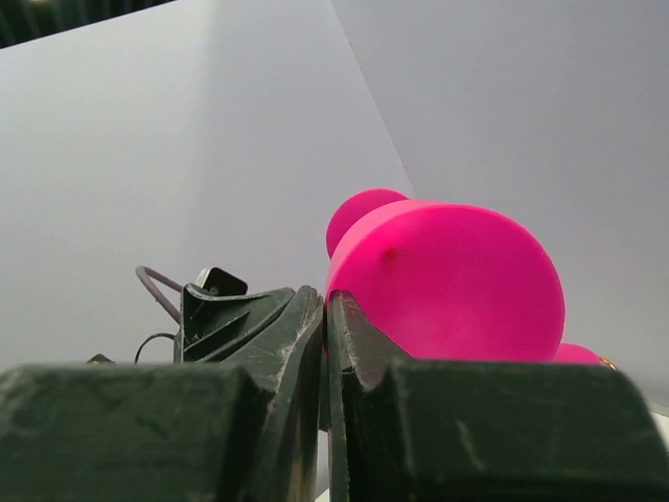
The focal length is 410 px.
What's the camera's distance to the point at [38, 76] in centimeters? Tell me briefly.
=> 58.2 centimeters.
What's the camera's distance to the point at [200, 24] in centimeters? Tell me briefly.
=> 68.1 centimeters.
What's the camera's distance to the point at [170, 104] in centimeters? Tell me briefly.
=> 66.5 centimeters.
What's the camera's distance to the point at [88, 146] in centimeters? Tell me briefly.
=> 61.5 centimeters.
